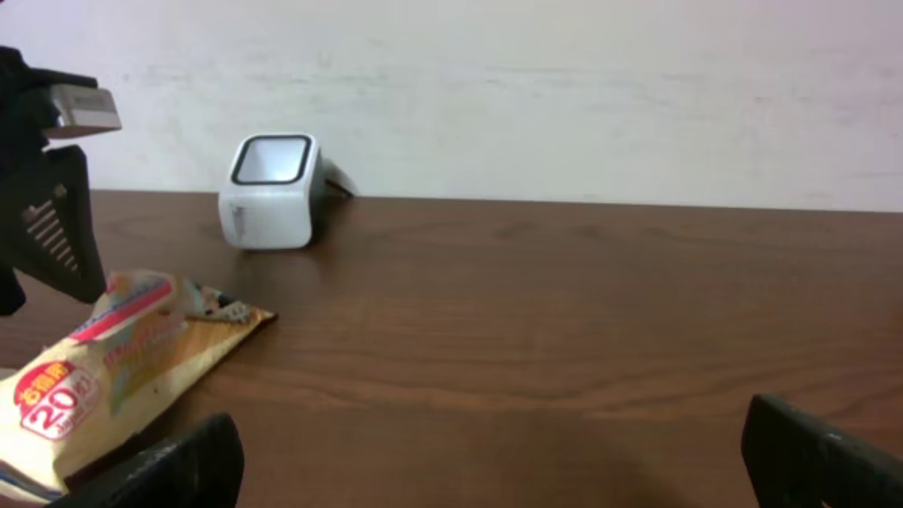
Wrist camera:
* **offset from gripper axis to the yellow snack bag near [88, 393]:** left: 197 millimetres, down: 86 millimetres
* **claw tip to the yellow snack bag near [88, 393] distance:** 247 millimetres
